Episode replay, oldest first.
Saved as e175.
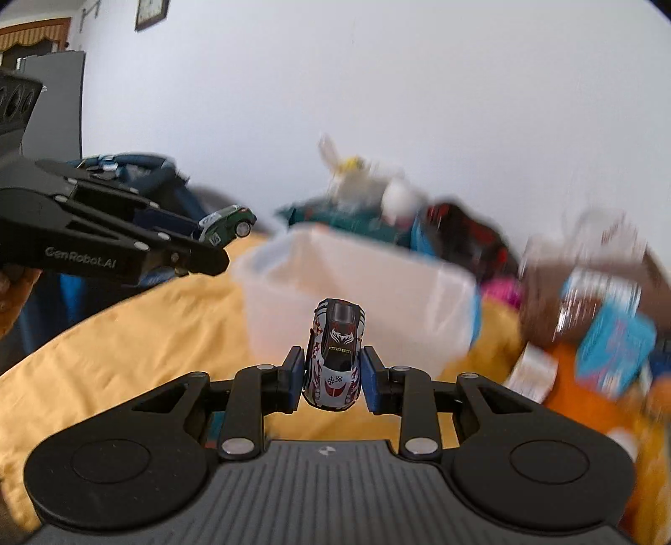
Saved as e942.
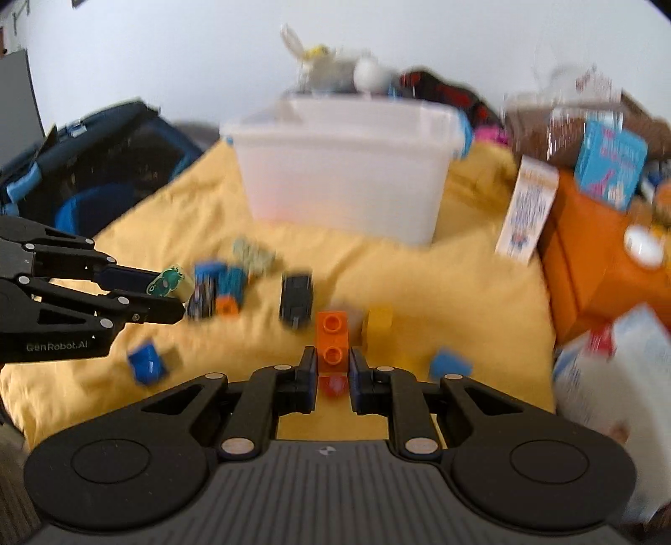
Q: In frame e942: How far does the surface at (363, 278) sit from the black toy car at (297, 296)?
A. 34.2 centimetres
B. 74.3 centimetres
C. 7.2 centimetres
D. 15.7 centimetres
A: C.
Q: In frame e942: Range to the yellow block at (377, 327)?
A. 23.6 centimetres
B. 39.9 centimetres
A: A.
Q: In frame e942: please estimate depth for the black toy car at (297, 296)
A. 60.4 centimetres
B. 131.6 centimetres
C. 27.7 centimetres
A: C.
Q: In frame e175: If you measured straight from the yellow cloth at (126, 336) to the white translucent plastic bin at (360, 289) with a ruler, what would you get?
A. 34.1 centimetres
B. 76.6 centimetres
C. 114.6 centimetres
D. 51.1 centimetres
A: A.
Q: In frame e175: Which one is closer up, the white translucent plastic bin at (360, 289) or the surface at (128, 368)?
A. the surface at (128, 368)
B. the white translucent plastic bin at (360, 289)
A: A.
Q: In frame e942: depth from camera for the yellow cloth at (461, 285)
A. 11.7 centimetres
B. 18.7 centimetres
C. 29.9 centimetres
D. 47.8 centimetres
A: C.
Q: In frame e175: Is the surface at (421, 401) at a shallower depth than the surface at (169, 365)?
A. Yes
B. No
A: A.
